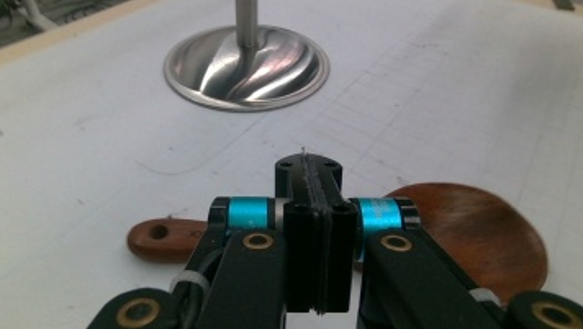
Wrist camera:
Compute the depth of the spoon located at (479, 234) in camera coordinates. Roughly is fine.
0.20 m
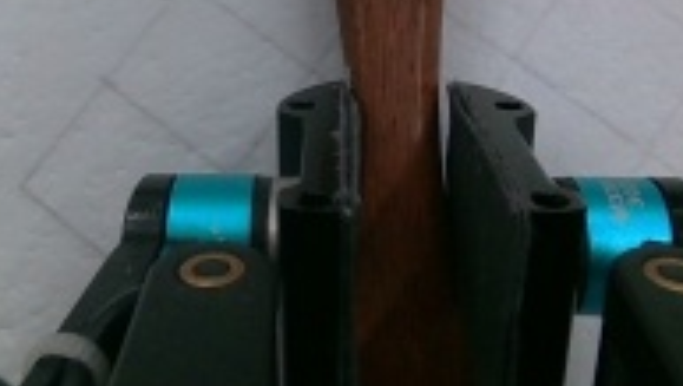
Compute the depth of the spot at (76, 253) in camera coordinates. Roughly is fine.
0.11 m
